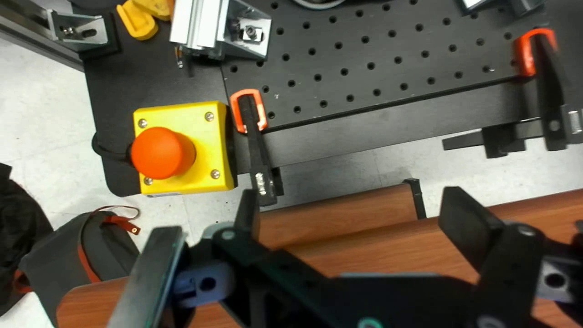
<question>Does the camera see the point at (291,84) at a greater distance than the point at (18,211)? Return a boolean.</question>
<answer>False</answer>
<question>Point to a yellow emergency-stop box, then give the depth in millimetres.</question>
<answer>(209,150), 273 mm</answer>
